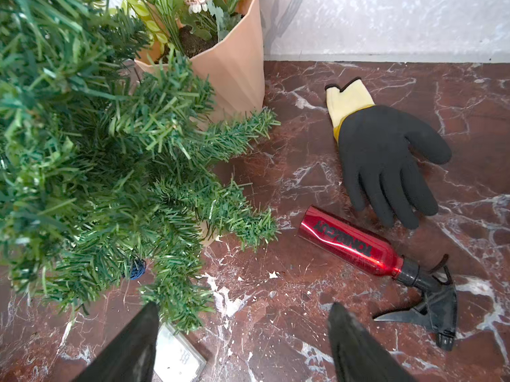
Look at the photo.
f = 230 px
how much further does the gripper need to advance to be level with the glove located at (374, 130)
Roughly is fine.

Approximately 27 cm.

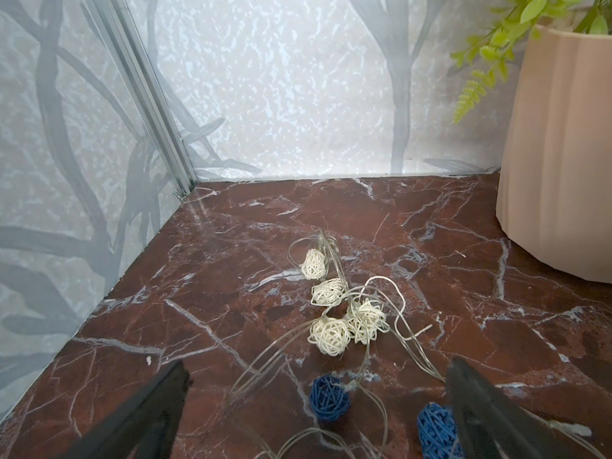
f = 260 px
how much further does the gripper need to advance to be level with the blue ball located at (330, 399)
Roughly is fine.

Approximately 5 cm.

